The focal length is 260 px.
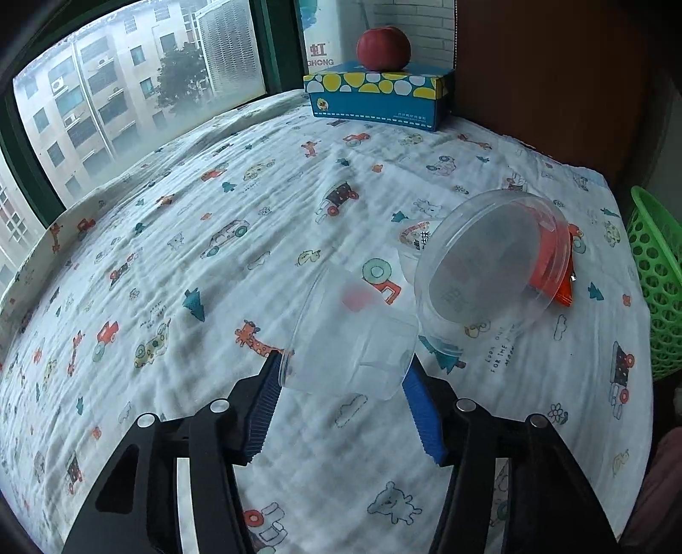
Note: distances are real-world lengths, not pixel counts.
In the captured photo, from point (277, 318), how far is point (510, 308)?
15.4cm

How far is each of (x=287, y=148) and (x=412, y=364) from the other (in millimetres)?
322

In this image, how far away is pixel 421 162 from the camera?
0.261 meters

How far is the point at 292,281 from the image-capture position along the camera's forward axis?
7.14 inches

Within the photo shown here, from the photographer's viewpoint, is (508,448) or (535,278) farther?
(535,278)

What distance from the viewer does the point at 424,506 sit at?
9.2 cm

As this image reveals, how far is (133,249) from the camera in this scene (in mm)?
233

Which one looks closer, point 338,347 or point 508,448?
point 508,448

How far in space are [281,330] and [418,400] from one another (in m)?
0.096

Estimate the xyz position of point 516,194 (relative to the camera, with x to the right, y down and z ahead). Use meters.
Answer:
(0.082, -0.045, 0.096)

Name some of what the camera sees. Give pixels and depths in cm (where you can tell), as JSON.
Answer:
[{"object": "round plastic container", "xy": [490, 273], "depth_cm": 12.2}, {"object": "cartoon-print sheet", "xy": [179, 239], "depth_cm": 22.8}, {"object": "clear plastic cup", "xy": [354, 336]}]

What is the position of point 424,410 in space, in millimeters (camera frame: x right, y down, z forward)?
(31, 44, 85)

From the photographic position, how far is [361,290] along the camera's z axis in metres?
0.122

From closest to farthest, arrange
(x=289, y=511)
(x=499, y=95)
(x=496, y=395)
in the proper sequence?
1. (x=289, y=511)
2. (x=496, y=395)
3. (x=499, y=95)

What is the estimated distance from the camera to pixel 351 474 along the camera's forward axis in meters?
0.108

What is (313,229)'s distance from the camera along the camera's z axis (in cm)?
20.9

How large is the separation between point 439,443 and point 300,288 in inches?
5.28

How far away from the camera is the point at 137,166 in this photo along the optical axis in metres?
0.337
